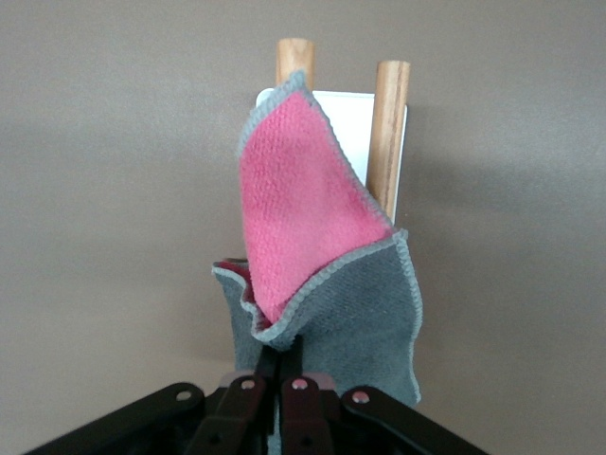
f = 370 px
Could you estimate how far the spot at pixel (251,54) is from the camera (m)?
0.261 meters.
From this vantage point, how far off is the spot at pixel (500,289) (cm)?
29.3 centimeters.
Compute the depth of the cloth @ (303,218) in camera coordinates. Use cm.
14.8 centimeters.
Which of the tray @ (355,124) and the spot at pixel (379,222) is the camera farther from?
The tray @ (355,124).
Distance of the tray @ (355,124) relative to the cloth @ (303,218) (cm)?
13.7 centimeters.
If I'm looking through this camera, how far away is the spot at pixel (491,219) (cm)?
28.1 centimeters.
